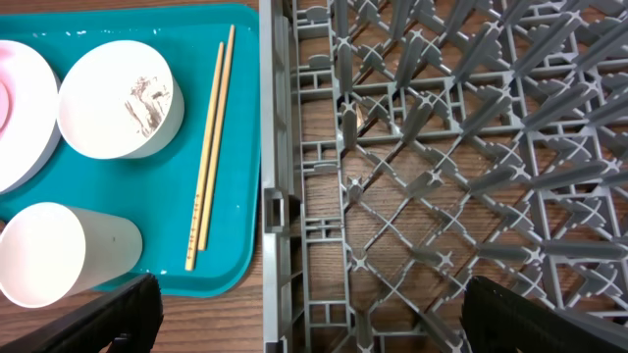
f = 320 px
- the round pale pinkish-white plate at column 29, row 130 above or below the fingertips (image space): above
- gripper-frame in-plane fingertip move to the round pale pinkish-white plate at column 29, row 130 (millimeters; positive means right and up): (-322, -32)
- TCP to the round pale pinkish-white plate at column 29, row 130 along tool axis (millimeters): 273
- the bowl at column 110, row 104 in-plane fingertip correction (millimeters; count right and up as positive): (-215, 0)
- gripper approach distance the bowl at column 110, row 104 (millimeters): 262
